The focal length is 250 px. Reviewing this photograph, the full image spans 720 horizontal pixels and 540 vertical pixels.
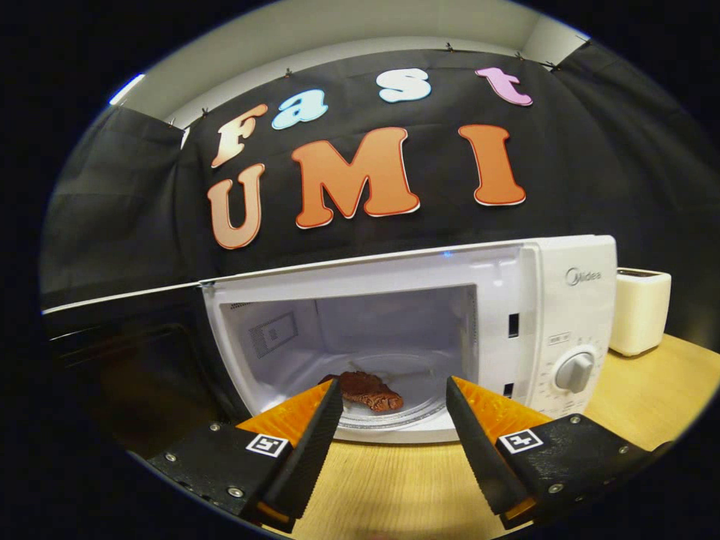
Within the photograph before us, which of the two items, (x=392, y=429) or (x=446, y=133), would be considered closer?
(x=392, y=429)

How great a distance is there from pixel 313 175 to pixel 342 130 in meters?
0.20

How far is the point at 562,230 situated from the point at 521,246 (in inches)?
23.16

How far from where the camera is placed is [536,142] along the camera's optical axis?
0.48 meters

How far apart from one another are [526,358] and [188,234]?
1126mm

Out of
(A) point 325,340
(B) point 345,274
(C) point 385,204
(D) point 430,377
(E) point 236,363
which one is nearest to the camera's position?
(B) point 345,274

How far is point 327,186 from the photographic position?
2.126 ft

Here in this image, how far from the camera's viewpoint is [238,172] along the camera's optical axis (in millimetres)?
727

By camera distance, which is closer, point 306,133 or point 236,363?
point 236,363

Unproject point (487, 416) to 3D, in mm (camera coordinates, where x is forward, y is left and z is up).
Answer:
(82, -59, -81)

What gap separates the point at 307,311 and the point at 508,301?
403 mm

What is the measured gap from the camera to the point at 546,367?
0.12 metres

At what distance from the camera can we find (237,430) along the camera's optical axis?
0.07m

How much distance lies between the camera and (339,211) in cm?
64.8

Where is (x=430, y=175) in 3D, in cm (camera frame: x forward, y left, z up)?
(57.9, -18.4, 29.1)

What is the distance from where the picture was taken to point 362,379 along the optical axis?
31.8 cm

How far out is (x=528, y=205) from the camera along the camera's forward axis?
0.52m
